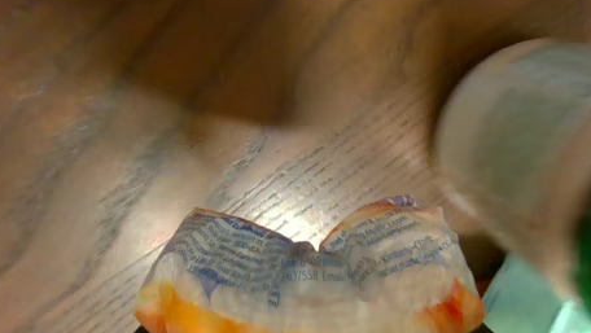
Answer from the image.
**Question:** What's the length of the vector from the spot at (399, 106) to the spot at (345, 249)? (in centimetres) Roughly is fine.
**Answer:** approximately 8 cm

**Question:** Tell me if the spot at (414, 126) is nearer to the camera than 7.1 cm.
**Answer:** no

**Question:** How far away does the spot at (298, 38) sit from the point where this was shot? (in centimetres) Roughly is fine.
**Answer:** approximately 13 cm

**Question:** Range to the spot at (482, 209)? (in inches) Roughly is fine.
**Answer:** approximately 5 in

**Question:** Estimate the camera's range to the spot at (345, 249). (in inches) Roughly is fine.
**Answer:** approximately 3 in

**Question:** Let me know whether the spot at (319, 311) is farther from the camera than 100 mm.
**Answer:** no

